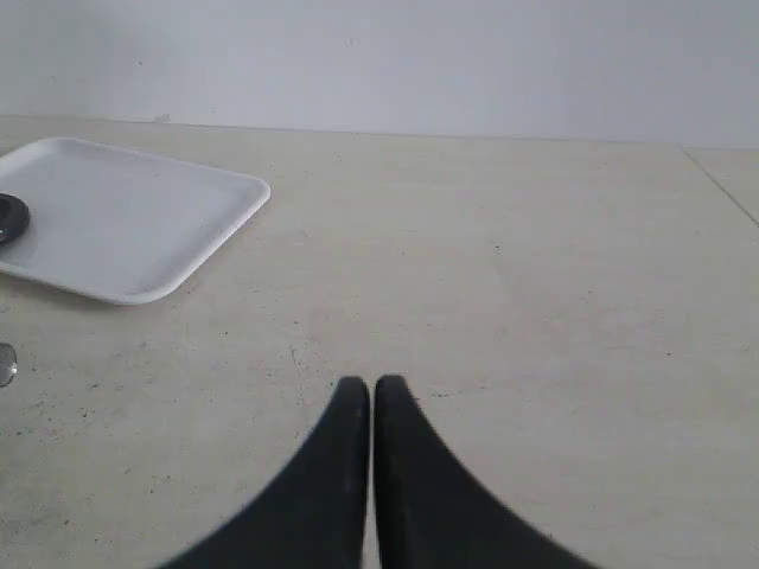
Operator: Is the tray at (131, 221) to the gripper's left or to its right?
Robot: That's left.
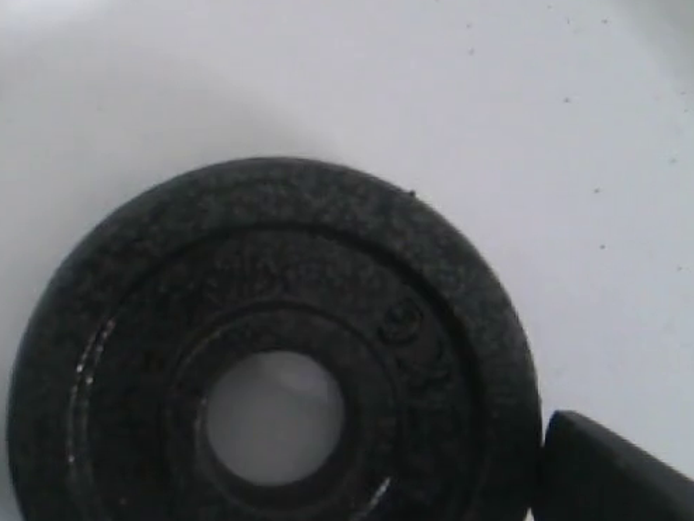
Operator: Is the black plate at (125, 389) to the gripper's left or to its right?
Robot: That's left.
